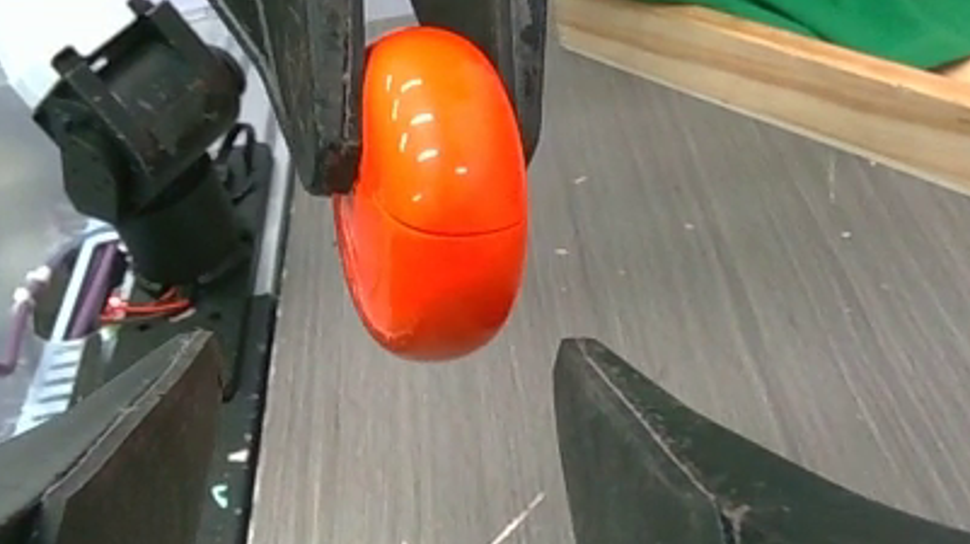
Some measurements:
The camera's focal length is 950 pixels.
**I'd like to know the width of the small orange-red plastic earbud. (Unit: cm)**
Around 2.5 centimetres, I'd say.

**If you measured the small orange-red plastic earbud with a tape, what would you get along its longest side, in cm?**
4.6 centimetres end to end.

